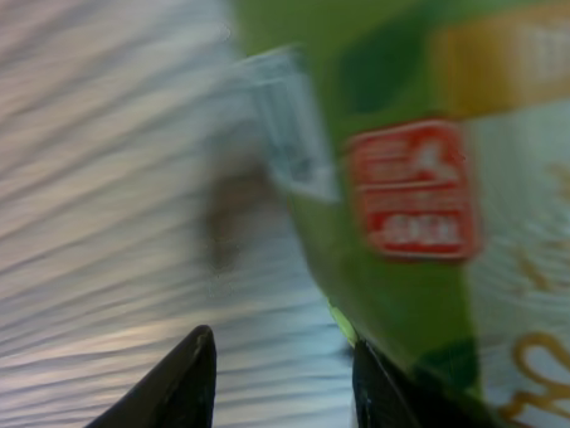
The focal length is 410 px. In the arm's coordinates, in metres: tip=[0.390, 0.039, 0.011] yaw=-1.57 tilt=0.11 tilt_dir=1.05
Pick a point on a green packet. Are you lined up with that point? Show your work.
Green packet: at (469, 96)
Spot straight below the gripper: (289, 301)
Error right in the picture ≈ 0.029 m
Error up in the picture ≈ 0.059 m
Picture right, in the arm's axes = (cos(yaw), sin(yaw)) = (cos(-1.57), sin(-1.57)) = (0.001, -1.000)
Picture up, in the arm's axes = (-sin(yaw), cos(yaw)) = (1.000, 0.001)
Move = error right × picture right + error up × picture up = 0.029 × (0.001, -1.000) + 0.059 × (1.000, 0.001) = (0.059, -0.029) m
Target = tip + move = (0.390, 0.039) + (0.059, -0.029) = (0.449, 0.010) m
Length of the move = √(0.059² + (-0.029)²) = 0.066 m
Lined up (within 0.02 m)? 0.066 ≥ 0.02, so no
